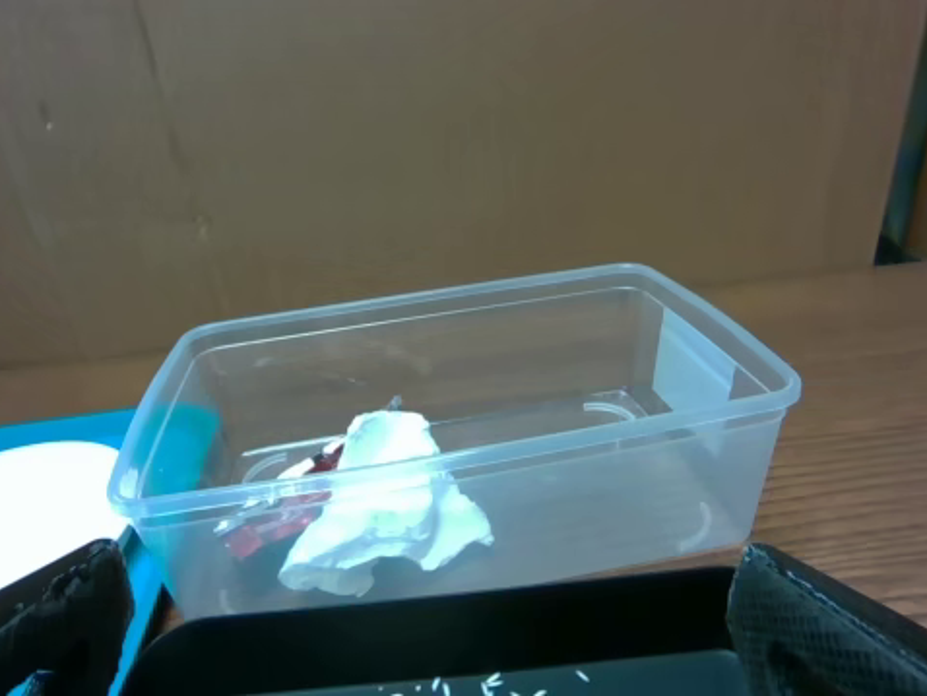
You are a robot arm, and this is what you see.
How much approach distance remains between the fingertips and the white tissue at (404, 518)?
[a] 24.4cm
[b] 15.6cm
[b]
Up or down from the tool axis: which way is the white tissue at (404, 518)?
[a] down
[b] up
[a]
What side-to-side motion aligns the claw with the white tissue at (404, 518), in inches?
0.4in left
